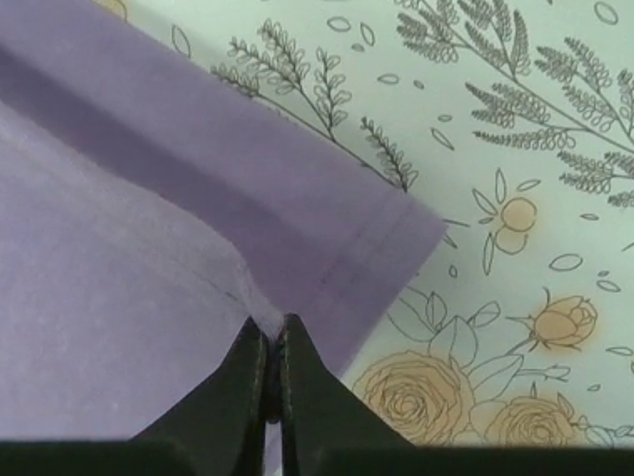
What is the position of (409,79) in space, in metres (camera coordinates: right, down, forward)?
(0.027, -0.047, 0.195)

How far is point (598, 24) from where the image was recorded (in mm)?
190

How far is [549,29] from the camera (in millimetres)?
190

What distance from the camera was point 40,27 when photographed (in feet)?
0.60

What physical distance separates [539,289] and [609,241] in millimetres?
25

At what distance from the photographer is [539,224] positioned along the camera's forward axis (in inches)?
8.02

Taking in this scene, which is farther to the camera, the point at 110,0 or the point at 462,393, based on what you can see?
the point at 462,393

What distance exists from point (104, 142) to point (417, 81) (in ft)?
0.30

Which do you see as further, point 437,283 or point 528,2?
point 437,283

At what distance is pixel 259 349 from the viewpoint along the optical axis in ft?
0.38

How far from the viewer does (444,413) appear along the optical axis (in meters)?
0.22

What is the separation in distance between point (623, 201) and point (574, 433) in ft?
0.26

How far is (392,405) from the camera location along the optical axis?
0.22 meters

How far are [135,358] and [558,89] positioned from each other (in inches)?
5.90

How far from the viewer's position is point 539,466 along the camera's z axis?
0.03 meters

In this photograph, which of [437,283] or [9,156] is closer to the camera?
[9,156]

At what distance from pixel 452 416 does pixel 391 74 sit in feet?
0.37

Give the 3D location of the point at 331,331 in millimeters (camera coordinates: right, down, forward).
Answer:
(4, 29, 205)

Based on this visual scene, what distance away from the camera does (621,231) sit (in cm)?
20.3

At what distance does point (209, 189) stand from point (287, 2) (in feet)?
0.19

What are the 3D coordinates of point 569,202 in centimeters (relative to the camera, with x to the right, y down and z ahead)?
(7.6, -1.1, 20.2)
